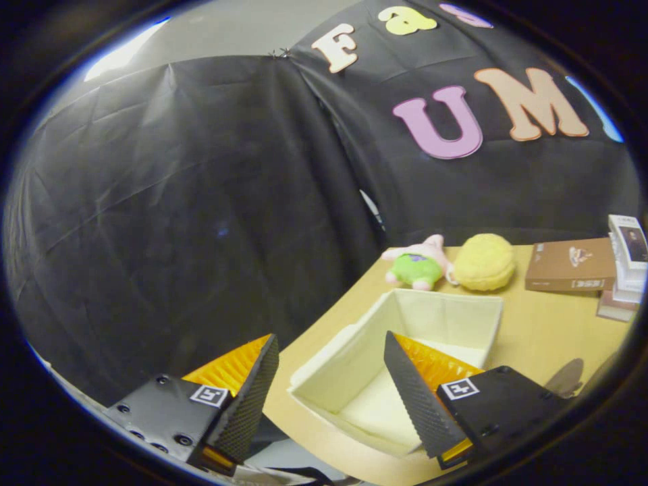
Which is nearer to the camera, would you say: the cream storage box at pixel (367, 351) or the point at (192, 157)?
=> cream storage box at pixel (367, 351)
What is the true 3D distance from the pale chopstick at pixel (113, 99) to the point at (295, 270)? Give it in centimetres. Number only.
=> Not in view
Find the distance between the point at (214, 215) and the camera. Give it in centimetres. Number only.
=> 56.3
From this vantage point, how far off is the point at (241, 128)? Give it in centimetres. Number only.
=> 61.6
